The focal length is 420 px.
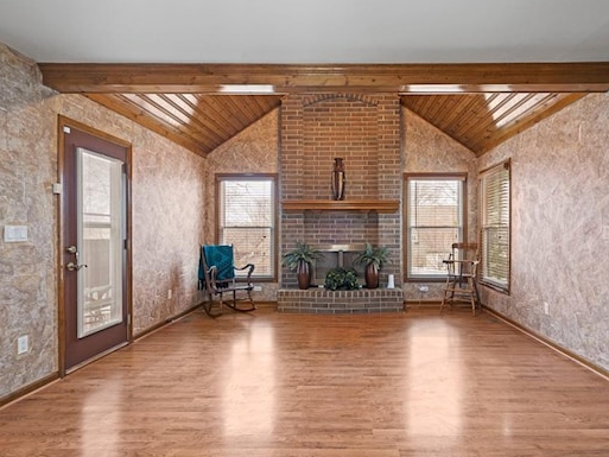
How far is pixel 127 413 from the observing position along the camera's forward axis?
9.11 ft

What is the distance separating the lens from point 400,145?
651 centimetres

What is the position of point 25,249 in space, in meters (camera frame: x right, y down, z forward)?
(-1.97, 0.15, 3.14)

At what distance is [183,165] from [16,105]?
2.93 meters

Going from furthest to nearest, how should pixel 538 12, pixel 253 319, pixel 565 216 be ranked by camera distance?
pixel 253 319 → pixel 565 216 → pixel 538 12

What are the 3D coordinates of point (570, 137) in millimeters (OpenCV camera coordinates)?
(2449, -842, 3725)

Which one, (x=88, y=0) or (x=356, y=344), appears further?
(x=356, y=344)

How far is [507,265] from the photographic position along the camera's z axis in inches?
209

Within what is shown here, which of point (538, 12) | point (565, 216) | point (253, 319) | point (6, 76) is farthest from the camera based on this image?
point (253, 319)

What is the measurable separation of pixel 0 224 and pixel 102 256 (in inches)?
49.0

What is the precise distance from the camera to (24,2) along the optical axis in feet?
8.06

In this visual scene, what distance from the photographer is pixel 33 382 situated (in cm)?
319

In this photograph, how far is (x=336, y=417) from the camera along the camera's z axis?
2599 mm

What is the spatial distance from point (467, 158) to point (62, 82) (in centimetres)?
537

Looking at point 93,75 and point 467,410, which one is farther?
point 93,75

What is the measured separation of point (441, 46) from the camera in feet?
9.22

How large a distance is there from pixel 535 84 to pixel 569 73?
239mm

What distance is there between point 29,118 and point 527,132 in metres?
4.77

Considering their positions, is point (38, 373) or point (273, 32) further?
point (38, 373)

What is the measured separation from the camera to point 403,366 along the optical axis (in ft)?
11.6

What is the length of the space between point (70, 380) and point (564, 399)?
12.1 ft

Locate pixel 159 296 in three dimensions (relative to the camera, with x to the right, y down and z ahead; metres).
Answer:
(-1.76, 0.83, 5.28)

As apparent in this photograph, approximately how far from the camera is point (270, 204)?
6.82 meters
